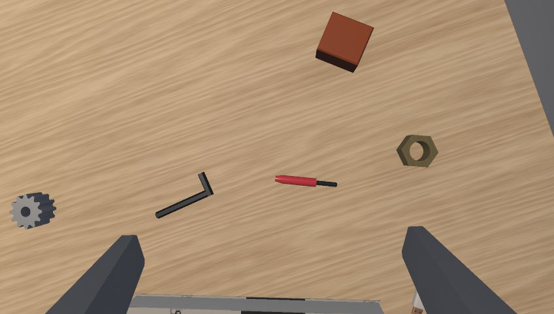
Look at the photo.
Query: Could you work out the distance between the surface at (x=344, y=172) and the nut at (x=426, y=148)?
Result: 7.0 centimeters
Query: In this picture, how far from the camera is the plug at (x=302, y=181)?
Result: About 25.9 centimeters.
Query: What's the distance to the nut at (x=426, y=148) from the camera position?
Result: The nut at (x=426, y=148) sits about 25.1 centimeters away.
Query: distance from camera to the block at (x=344, y=42)?
Result: The depth is 24.1 centimeters.
Query: Find the distance between the gear at (x=33, y=210) and the camera.
Result: It's roughly 26.9 centimeters from the lens.
Query: Estimate the camera's range to the surface at (x=473, y=50).
Result: Depth: 25.6 centimeters.
Query: Quick check: how far is the surface at (x=183, y=298) from the surface at (x=171, y=184)?
Result: roughly 10.3 centimeters
Query: What's the z-distance of the surface at (x=344, y=172) from the camera?
Result: Depth: 26.4 centimeters.
